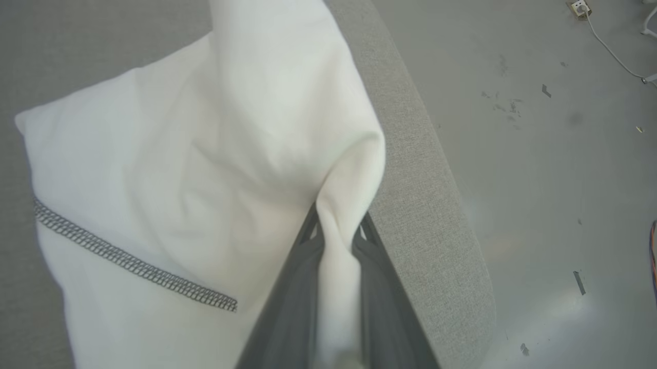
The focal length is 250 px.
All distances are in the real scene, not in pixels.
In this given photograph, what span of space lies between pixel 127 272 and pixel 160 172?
54mm

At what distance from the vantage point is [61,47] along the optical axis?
0.161m

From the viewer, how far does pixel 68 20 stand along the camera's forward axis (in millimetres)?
169

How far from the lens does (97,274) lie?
0.399ft

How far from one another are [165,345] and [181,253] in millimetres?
46

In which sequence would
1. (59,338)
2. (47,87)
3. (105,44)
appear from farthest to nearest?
(105,44) > (47,87) > (59,338)

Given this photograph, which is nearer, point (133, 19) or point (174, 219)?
point (174, 219)

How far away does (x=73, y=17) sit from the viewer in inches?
6.73

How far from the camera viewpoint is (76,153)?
0.426 feet

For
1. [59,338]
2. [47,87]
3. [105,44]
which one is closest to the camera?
[59,338]

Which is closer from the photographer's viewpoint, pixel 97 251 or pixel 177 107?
pixel 97 251

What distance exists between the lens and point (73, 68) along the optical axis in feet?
0.520

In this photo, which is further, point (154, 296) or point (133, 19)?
point (133, 19)

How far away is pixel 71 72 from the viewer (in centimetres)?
15.7

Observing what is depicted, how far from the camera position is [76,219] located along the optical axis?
124mm

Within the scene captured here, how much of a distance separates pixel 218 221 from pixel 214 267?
0.95 inches

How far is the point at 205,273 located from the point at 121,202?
5.8 cm

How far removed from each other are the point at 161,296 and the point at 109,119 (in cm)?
10.4

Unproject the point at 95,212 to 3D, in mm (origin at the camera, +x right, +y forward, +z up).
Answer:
(-121, 127, -15)

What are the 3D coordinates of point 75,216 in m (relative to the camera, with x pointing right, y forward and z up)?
(-0.130, 0.124, -0.017)

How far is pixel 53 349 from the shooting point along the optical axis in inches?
4.69

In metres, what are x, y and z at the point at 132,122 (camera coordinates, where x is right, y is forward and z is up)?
(-0.113, 0.143, 0.035)

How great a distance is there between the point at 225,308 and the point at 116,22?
0.218 meters
